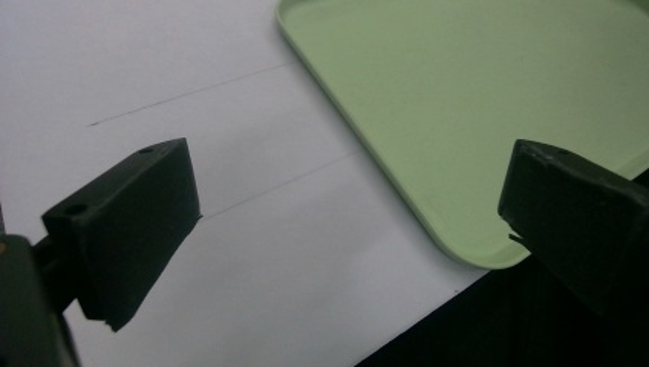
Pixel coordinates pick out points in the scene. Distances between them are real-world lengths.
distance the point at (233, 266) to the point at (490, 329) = 150 millimetres
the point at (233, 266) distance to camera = 182 millimetres
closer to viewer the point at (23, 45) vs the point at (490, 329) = the point at (490, 329)
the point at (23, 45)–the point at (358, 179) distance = 249 millimetres
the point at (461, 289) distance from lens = 194 millimetres
